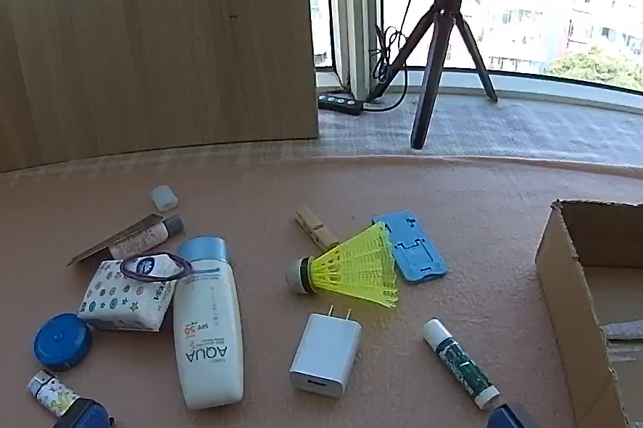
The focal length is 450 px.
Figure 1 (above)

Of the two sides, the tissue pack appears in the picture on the left.
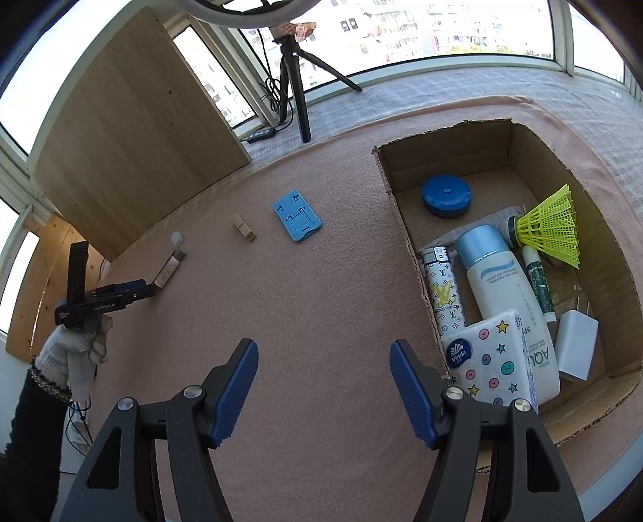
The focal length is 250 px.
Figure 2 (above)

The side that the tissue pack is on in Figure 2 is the right.
